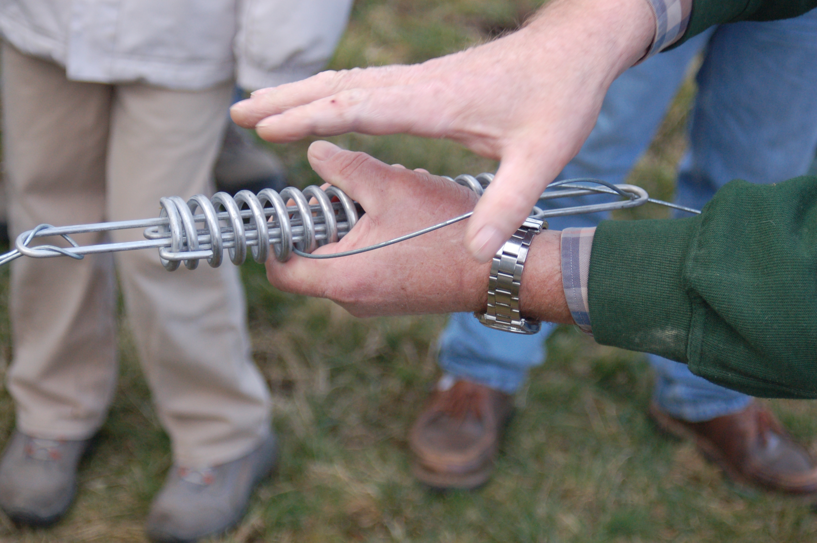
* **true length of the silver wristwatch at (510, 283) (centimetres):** 8.5
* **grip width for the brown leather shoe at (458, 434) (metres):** 0.100
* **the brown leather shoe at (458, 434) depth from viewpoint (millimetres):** 1159
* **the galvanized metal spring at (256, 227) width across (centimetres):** 4.9
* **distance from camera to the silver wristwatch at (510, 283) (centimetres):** 73.5
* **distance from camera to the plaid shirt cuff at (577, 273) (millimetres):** 736
